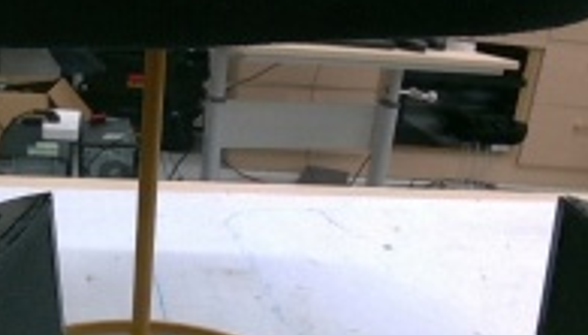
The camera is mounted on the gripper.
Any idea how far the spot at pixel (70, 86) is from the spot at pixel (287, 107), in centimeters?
approximately 117.6 centimeters
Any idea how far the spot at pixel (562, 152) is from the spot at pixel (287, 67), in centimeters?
approximately 138.1 centimeters
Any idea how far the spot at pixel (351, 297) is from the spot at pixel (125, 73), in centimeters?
approximately 265.3 centimeters
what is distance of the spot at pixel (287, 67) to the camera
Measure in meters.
approximately 2.686 meters
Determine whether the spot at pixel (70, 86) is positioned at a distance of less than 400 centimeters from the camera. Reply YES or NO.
YES
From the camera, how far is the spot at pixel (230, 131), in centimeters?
approximately 202.2 centimeters
